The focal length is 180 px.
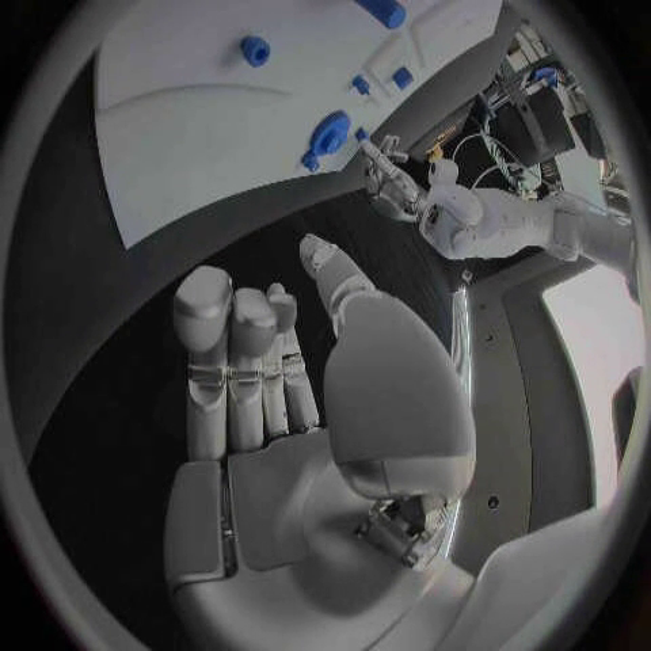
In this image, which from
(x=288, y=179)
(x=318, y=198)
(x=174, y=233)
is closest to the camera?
(x=174, y=233)

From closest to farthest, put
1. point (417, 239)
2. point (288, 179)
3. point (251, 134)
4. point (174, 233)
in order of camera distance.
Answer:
point (251, 134) < point (174, 233) < point (288, 179) < point (417, 239)

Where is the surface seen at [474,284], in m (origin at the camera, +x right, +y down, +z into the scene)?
(2.157, -0.454, 1.996)

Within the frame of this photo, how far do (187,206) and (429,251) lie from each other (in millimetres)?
2352

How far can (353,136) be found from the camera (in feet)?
0.80

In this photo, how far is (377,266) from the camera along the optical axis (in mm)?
1275

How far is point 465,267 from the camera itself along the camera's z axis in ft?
6.50

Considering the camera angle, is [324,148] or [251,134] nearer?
[251,134]

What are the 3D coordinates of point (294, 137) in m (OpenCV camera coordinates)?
(-0.029, -0.171, 0.165)

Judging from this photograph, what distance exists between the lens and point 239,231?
0.28 metres

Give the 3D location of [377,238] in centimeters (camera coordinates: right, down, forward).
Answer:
(44.9, -54.3, 132.4)

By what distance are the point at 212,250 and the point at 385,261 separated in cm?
132.6

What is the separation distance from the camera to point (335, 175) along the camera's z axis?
1.217 feet

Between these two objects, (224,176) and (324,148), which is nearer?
(224,176)

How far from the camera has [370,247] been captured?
1.26m

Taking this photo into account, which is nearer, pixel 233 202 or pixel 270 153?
pixel 270 153

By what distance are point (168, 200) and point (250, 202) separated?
5.49 inches

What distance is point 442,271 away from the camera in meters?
2.08

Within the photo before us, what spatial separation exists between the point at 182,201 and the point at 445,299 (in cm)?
256.5

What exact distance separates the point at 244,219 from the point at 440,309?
7.221 feet

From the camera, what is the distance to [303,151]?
0.20 meters

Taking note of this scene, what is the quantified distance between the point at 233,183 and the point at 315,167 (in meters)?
0.12

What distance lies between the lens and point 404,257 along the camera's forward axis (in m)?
1.53
